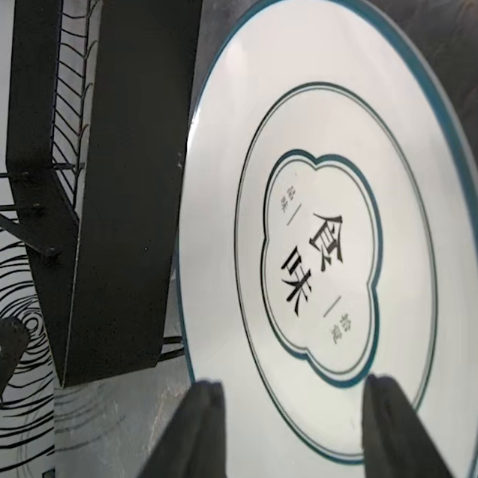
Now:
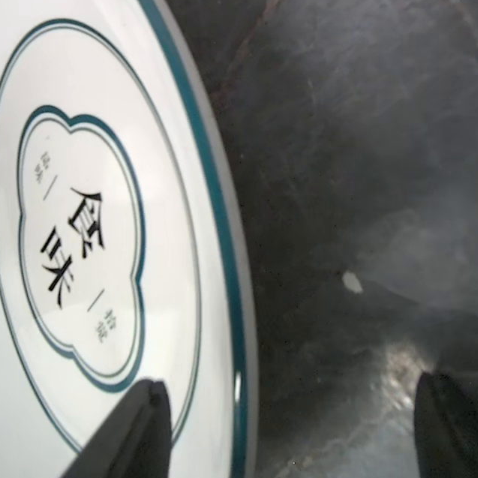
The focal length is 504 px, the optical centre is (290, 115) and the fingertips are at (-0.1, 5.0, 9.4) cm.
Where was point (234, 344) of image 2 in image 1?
out of view
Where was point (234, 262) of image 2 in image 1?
out of view
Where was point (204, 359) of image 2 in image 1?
[440, 356]
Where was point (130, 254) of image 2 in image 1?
[367, 266]
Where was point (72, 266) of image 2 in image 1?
[310, 279]
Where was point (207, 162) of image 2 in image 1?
[465, 179]
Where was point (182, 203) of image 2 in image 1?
[421, 220]
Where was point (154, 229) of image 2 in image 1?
[392, 243]
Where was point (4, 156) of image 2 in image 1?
[253, 192]
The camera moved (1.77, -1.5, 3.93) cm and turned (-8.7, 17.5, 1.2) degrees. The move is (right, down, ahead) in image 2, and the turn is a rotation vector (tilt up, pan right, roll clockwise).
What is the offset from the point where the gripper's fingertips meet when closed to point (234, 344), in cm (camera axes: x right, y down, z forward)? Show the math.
Same point in image 1: out of view, so can't triangulate
Depth by eye ~ 8.8 cm
Right of the camera ~ -1.0 cm
Down from the camera ~ 3.8 cm
Offset = (right, down, depth) - fingertips = (-1.0, 3.8, 8.8) - (-0.1, 5.0, 9.4) = (-0.9, -1.2, -0.6) cm
Between the fingers? maybe
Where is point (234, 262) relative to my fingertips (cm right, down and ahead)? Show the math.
Same point in image 1: out of view, so can't triangulate
Depth by eye ~ 8.7 cm
Right of the camera = (x - centre x) * depth / focal length = (234 - 290) * 8.7 / 504 = -1.0 cm
Down from the camera = (y - centre y) * depth / focal length = (262 - 115) * 8.7 / 504 = 2.5 cm
Offset = (right, down, depth) - fingertips = (-1.0, 2.5, 8.7) - (-0.1, 5.0, 9.4) = (-0.9, -2.5, -0.7) cm
Between the fingers? no
